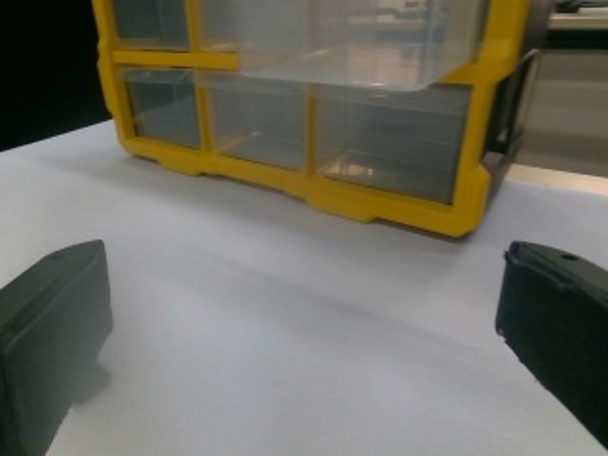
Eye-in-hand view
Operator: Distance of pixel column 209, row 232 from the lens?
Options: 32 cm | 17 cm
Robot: 32 cm
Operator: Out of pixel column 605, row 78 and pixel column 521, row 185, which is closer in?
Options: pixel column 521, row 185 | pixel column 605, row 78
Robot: pixel column 521, row 185
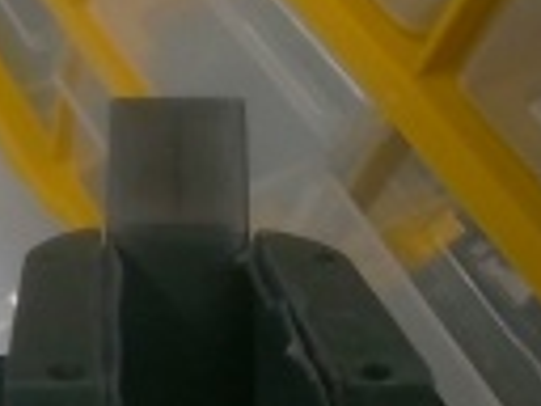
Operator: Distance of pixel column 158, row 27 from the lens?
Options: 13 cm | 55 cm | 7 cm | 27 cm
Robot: 27 cm
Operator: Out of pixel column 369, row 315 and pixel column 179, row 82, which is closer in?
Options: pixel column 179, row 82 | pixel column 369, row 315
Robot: pixel column 369, row 315
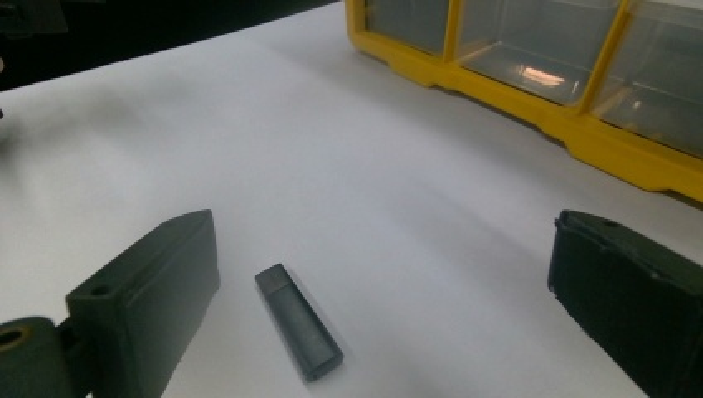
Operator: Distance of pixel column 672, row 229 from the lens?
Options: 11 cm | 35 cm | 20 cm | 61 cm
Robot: 20 cm
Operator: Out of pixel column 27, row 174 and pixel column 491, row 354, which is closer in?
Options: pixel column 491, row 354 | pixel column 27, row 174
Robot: pixel column 491, row 354
